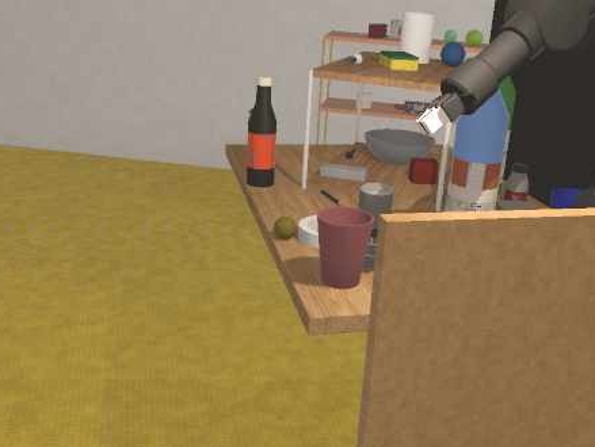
### which one is more distant pixel x=366, y=161 or pixel x=380, y=190
Pixel x=366, y=161

### what depth is the cup at x=343, y=244 at
Don't use digits.
One hundred centimetres

### Which of pixel x=151, y=310 and the block at x=423, y=171 is the camera farther from?
Pixel x=151, y=310

### How far is pixel x=385, y=54 from where the picture was taken? Don't use digits.
One hundred forty-eight centimetres

### Length of the straight line joining pixel x=366, y=161 and the mug at x=416, y=34? Don't use digits.
Thirty-two centimetres

### Along the viewing direction, how far away is the mug at x=416, y=34? Don't use digits.
One hundred fifty-five centimetres

### Is pixel x=393, y=164 more distant from the camera than 300 centimetres? (Y/N)
N

